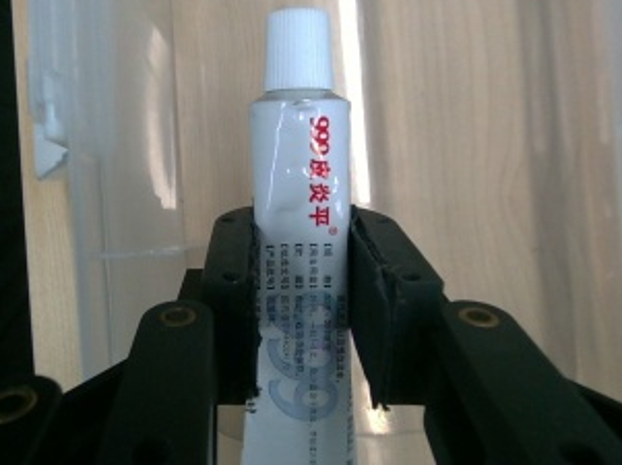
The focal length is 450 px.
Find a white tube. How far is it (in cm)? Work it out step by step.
Pixel: (300, 226)
Edges: (257, 236), (348, 236)
Apparent size = 348 - 257 = 91 px
Physical size: about 1.9 cm
Distance from the camera = focal length * physical size / apparent size = 450 * 1.9 / 91 = 9.4 cm
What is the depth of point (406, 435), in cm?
20.9
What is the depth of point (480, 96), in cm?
21.5
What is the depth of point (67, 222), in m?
0.214
